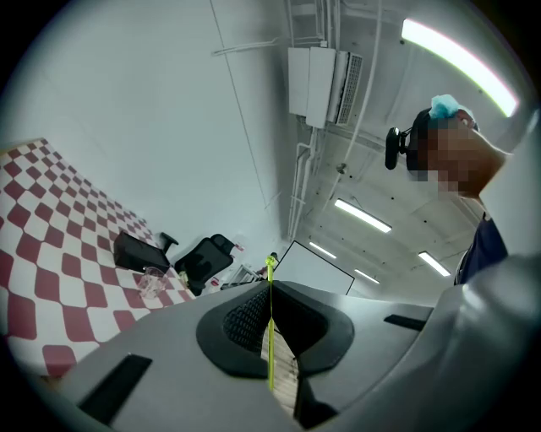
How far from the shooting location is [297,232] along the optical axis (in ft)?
16.845

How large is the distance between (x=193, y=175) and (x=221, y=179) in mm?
369

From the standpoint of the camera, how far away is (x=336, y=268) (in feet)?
5.864

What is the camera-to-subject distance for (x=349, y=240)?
4.320 m

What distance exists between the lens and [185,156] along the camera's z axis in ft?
3.021

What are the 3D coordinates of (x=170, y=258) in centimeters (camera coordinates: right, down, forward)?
(-115.5, 48.9, 122.6)

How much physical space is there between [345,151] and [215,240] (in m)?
2.729

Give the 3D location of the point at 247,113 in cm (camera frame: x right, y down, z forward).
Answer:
(-25.3, -116.2, 119.1)

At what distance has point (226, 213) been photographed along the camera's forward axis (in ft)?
5.873

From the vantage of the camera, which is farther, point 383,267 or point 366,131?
point 383,267

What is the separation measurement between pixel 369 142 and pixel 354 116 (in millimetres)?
467

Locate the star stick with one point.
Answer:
[270, 338]

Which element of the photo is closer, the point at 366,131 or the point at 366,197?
the point at 366,131

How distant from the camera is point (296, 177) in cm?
237.5

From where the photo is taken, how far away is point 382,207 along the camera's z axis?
7.970 feet

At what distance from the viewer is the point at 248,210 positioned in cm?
225.0

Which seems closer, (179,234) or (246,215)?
(179,234)

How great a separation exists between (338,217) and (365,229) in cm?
93.8
